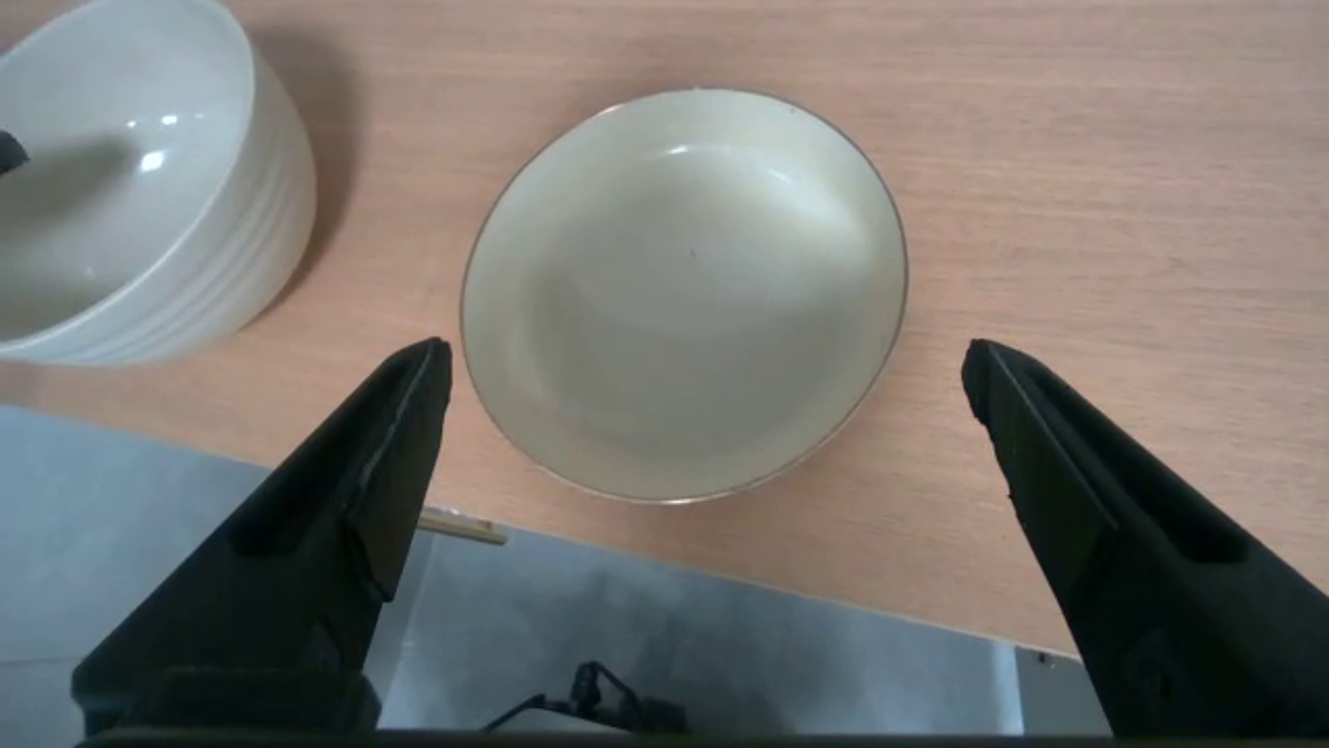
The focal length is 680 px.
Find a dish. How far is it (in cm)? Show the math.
Position in the image: (686, 291)
Opposite edges: (462, 297), (906, 297)
Span in the image = 906 - 462 = 444 px
True span ~ 14.7 cm
Depth = focal length * true span / span in the image = 680 * 14.7 / 444 = 22.5 cm
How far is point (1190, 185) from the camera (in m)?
0.208
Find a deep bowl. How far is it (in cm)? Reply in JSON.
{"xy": [125, 188], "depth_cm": 28.6}
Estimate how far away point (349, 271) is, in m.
0.265
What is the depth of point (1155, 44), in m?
0.231
